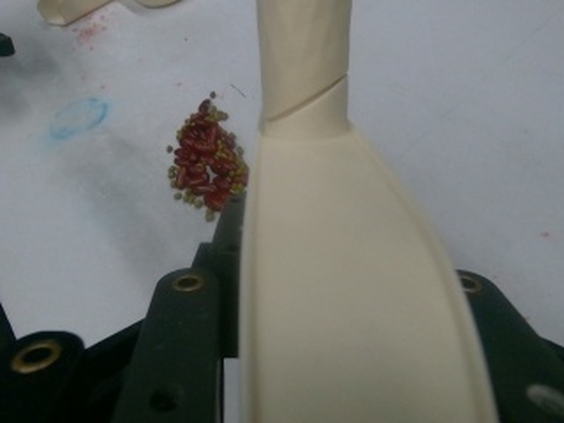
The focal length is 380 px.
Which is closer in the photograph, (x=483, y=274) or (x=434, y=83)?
(x=483, y=274)

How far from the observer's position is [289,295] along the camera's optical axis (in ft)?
0.242

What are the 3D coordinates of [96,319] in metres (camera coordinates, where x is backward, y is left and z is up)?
(-0.205, 0.101, -0.059)

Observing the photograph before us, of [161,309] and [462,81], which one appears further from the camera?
[462,81]

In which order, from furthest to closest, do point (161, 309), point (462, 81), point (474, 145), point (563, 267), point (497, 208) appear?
point (462, 81) → point (474, 145) → point (497, 208) → point (563, 267) → point (161, 309)

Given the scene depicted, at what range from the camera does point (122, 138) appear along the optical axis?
0.282 metres

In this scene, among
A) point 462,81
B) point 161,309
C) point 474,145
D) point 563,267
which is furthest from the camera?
point 462,81

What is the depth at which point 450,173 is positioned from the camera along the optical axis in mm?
219

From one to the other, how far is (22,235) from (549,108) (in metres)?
0.342

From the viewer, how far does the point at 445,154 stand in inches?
8.93

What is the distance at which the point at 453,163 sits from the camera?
8.77 inches

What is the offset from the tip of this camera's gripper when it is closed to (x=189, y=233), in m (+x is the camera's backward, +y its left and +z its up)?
(-0.113, 0.061, -0.006)

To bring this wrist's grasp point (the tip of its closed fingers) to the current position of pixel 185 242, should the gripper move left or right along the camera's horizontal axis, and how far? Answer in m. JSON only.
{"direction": "left", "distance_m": 0.062}

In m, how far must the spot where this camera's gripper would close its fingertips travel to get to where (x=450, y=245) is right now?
0.115

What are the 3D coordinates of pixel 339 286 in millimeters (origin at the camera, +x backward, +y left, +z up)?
(-74, -11, -14)

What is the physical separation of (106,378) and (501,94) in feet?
0.880

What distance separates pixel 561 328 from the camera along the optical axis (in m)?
0.168

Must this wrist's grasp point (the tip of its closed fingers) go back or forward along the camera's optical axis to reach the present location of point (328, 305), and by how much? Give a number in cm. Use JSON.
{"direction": "back", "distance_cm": 4.1}

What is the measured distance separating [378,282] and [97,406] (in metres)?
0.053

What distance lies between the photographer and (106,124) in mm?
295

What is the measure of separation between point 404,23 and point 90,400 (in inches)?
12.79

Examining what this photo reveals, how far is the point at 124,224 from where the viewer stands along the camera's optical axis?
0.777 feet

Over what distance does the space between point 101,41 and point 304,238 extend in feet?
1.232

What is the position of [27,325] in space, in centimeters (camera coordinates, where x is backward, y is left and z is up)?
(-21.0, 14.2, -6.4)

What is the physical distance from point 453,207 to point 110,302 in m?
0.194

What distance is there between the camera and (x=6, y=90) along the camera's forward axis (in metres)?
0.346

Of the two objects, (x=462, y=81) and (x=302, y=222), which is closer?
(x=302, y=222)
